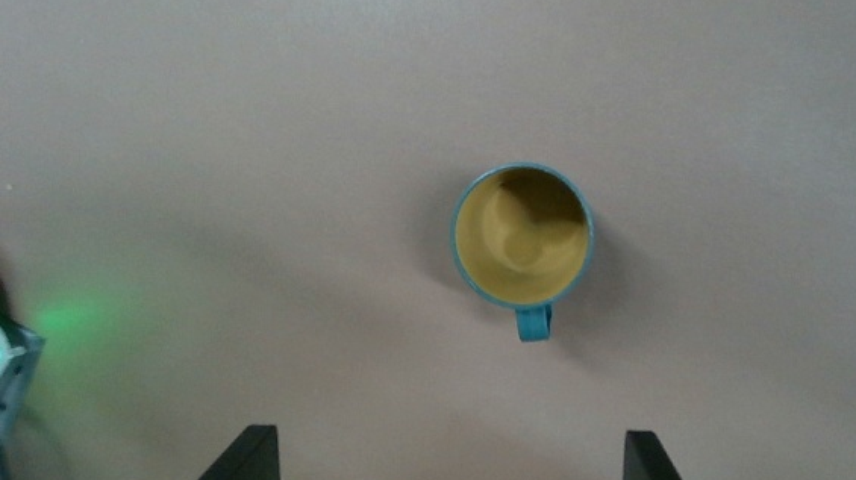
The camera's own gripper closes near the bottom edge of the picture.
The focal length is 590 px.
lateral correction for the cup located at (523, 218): right
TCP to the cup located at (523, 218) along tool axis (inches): 11
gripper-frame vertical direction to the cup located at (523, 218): up
